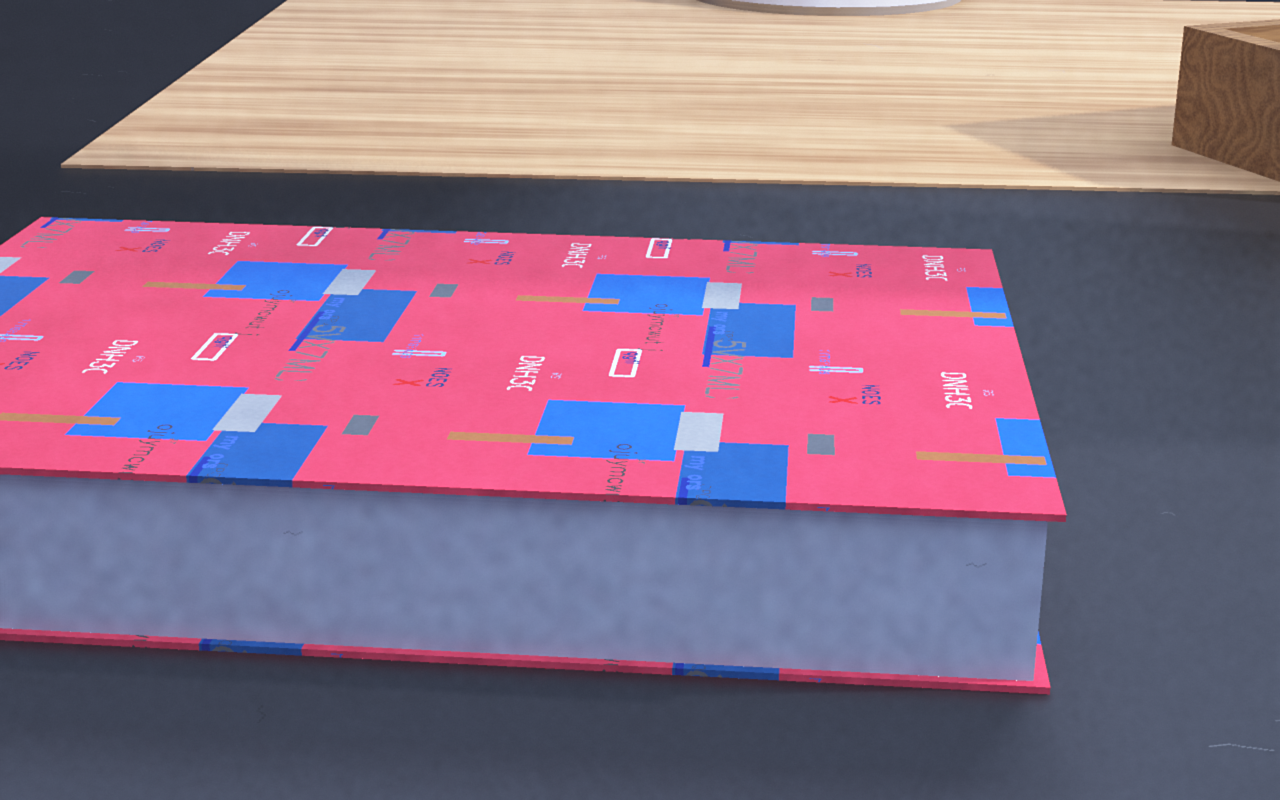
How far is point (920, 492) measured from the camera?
254 millimetres

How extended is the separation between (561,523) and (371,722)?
35 mm

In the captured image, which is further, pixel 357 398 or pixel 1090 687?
pixel 357 398

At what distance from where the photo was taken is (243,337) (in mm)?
309

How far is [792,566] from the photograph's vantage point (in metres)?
0.255

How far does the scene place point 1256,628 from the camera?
10.81 inches

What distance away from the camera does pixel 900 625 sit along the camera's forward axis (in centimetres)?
25.6

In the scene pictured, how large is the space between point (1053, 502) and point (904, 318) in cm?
7.6

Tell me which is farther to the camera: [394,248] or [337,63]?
[337,63]

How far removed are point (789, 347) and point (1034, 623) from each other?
0.230 feet

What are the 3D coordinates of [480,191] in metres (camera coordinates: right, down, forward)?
(-0.040, -0.052, 0.498)

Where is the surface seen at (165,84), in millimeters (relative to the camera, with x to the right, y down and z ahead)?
(-149, -99, 620)

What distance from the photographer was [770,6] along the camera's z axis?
0.752 m

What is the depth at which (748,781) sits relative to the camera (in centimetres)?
23.5

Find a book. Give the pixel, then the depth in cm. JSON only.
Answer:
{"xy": [522, 452], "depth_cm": 26.5}

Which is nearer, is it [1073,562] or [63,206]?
[1073,562]

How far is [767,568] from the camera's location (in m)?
0.255
